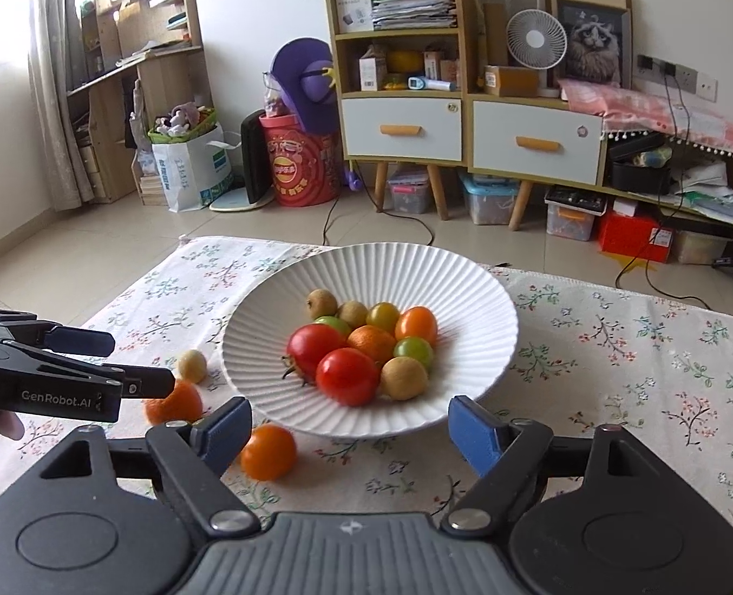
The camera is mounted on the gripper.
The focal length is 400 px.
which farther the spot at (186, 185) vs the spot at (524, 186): the spot at (186, 185)
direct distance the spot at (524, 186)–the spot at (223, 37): 1.338 m
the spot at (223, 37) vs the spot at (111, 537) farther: the spot at (223, 37)
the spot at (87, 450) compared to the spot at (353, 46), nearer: the spot at (87, 450)
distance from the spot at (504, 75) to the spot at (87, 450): 1.118 m
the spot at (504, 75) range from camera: 0.898 m
